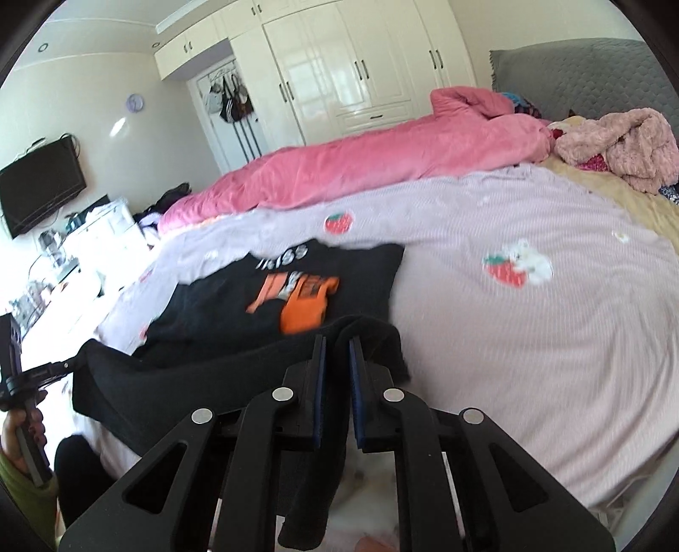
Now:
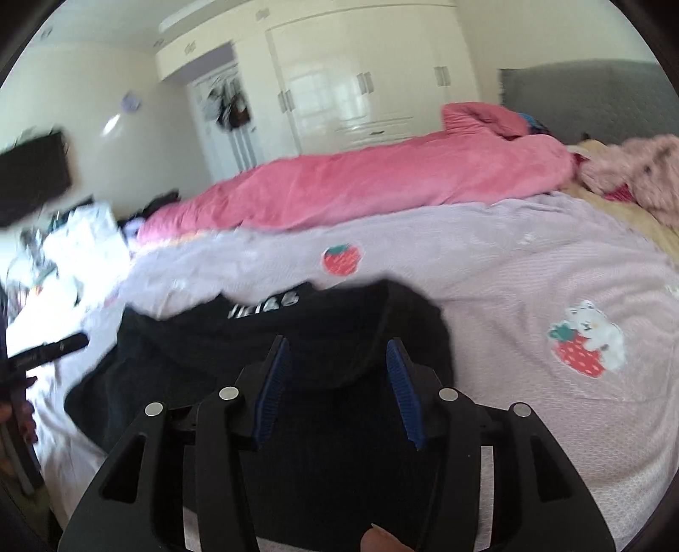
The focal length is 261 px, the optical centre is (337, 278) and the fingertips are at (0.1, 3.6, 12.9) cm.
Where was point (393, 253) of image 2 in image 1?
[376, 215]
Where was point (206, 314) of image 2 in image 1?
[240, 266]
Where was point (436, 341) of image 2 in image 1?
[396, 270]
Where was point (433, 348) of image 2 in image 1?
[393, 275]
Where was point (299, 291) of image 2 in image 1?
[308, 245]
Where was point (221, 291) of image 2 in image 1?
[249, 252]
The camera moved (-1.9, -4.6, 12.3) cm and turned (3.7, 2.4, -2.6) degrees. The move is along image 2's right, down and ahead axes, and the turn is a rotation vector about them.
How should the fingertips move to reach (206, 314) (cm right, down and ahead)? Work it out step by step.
Same point in image 1: (240, 266)
Lens distortion: too large to triangulate
Depth ≈ 31.1 cm
Right of the camera ≈ -17.3 cm
Down from the camera ≈ 4.6 cm
Offset = (right, down, depth) - fingertips = (-17.3, 4.6, 31.1) - (0.1, 3.6, 12.9) = (-17.4, 1.0, 18.2) cm
Would closing now pinch that exact spot? no
